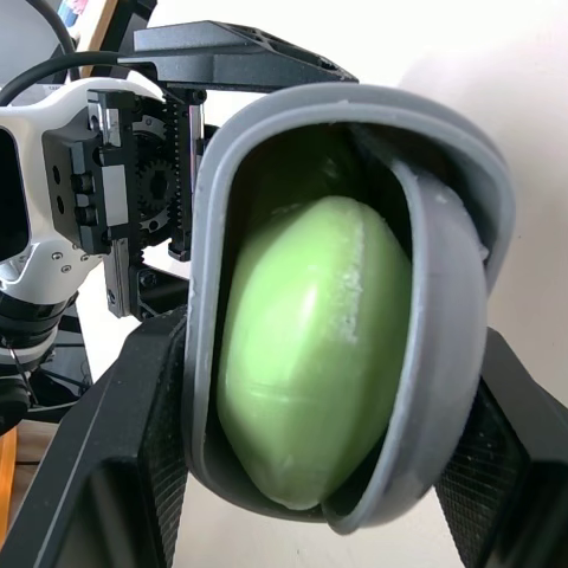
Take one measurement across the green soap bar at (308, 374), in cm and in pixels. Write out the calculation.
Actual size ~ 4.4 cm
Opposite edges: (289, 507), (335, 197)
Size in the image = sqrt((335 - 289)**2 + (507 - 197)**2) = 313 px
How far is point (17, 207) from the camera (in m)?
0.148
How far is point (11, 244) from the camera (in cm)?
15.0
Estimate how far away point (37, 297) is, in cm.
26.8
